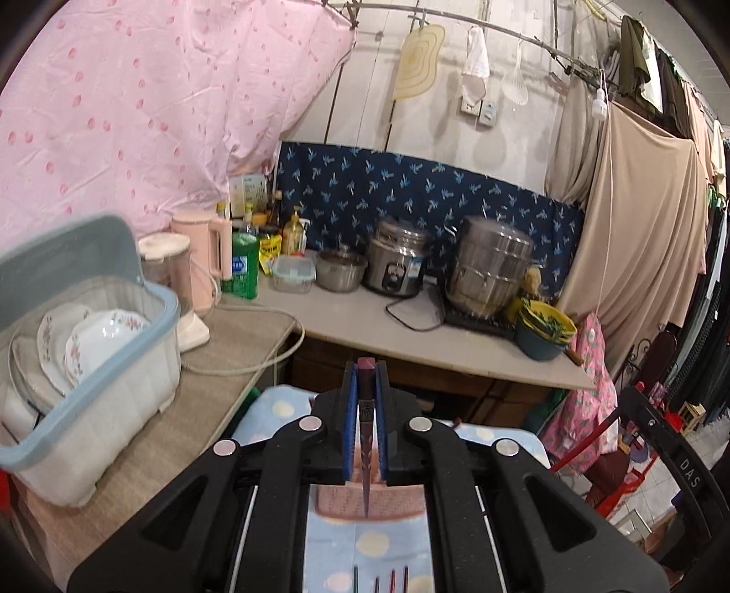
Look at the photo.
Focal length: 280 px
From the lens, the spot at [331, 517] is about 34 centimetres away.
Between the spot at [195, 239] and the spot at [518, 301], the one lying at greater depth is the spot at [518, 301].
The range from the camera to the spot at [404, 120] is 109 centimetres.
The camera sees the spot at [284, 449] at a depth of 6 centimetres.
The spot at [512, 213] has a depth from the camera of 108 centimetres.
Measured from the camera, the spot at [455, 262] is 94 centimetres away.
